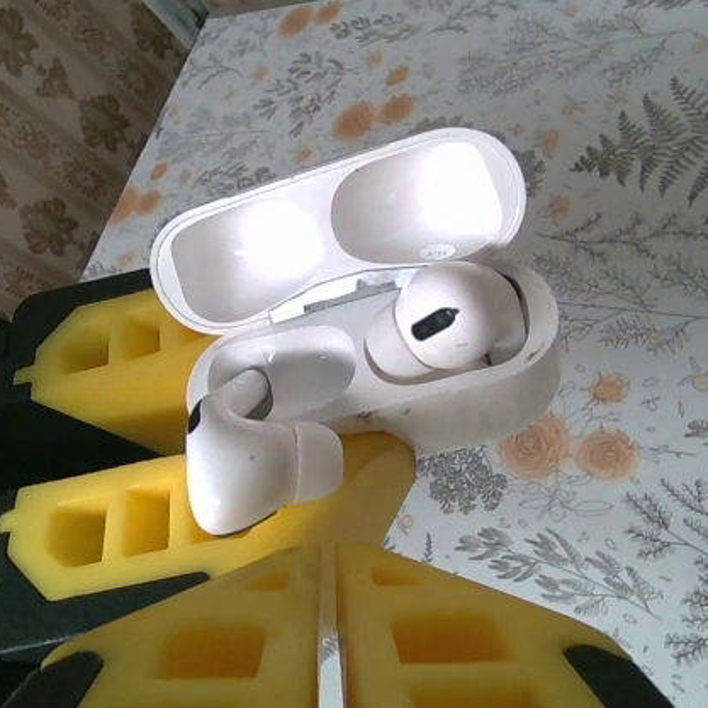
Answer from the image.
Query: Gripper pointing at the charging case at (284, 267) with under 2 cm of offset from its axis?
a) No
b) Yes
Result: a)
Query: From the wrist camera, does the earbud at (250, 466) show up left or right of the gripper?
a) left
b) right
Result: a)
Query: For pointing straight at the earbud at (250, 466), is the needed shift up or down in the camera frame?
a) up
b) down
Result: a)
